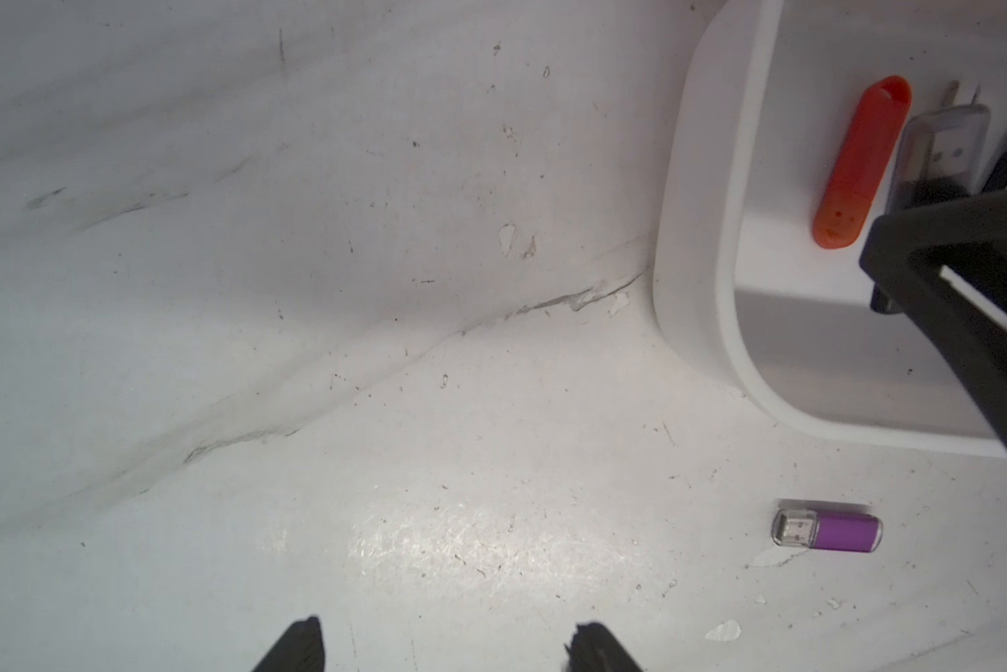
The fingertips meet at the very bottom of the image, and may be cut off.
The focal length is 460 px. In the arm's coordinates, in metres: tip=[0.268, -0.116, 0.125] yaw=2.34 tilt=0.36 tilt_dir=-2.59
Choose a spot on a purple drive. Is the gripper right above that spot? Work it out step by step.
Purple drive: pixel (829, 531)
Where the gripper would land: (434, 480)
Gap right in the picture ≈ 0.186 m
Gap up in the picture ≈ -0.026 m
Picture right, in the arm's axes = (cos(yaw), sin(yaw)) = (cos(2.34), sin(2.34)) = (-0.696, 0.718)
Picture up, in the arm's axes = (-sin(yaw), cos(yaw)) = (-0.718, -0.696)
Move = gap right · picture right + gap up · picture up = 0.186 · (-0.696, 0.718) + (-0.026) · (-0.718, -0.696) = (-0.111, 0.152) m
Goal = tip + move = (0.268, -0.116) + (-0.111, 0.152) = (0.157, 0.036) m
Length of the move = √((-0.111)² + 0.152²) = 0.188 m
Lined up (within 0.02 m)? 0.188 ≥ 0.02, so no
